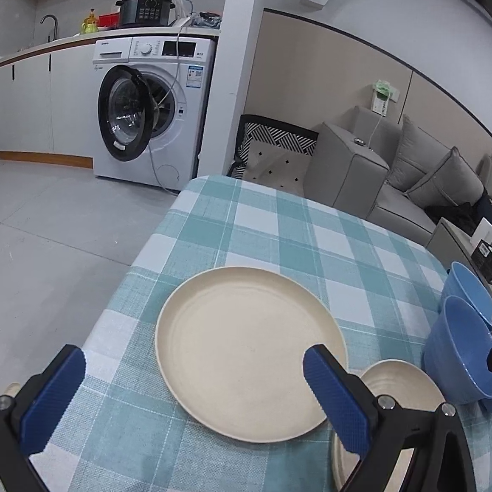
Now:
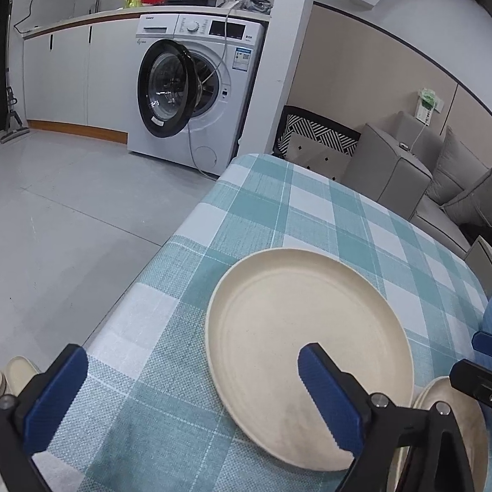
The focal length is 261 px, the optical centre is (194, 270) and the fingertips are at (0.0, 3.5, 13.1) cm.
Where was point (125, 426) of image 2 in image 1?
[105, 418]
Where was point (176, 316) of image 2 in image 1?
[137, 332]
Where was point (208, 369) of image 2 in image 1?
[160, 370]
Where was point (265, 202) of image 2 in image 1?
[212, 224]
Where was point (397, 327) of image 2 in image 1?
[330, 323]
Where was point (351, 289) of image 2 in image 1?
[288, 295]
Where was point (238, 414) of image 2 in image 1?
[187, 403]
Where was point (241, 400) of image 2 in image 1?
[190, 392]
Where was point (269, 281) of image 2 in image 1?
[211, 296]
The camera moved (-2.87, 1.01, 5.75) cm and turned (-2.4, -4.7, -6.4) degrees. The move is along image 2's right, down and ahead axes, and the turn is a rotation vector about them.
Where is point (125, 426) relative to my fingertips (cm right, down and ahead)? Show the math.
Match in image 1: (105, 418)
Lens distortion: too large to triangulate
Depth ≈ 13.9 cm
Right of the camera ≈ -4.4 cm
Down from the camera ≈ 9.8 cm
From the fingertips = (right, down, depth) − fingertips = (-4.4, 9.8, 13.9) − (0.0, 3.5, 13.1) = (-4.4, 6.3, 0.8) cm
Would the fingertips close on that exact spot? no
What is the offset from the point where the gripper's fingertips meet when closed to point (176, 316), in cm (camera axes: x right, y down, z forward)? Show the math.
Match in image 1: (137, 332)
Lens distortion: too large to triangulate
Depth ≈ 20.2 cm
Right of the camera = (x − centre x) × depth ÷ focal length = (176 − 194) × 20.2 ÷ 261 = -1.4 cm
Down from the camera = (y − centre y) × depth ÷ focal length = (316 − 270) × 20.2 ÷ 261 = 3.6 cm
From the fingertips = (right, down, depth) − fingertips = (-1.4, 3.6, 20.2) − (0.0, 3.5, 13.1) = (-1.4, 0.1, 7.1) cm
Would the fingertips close on that exact spot? no
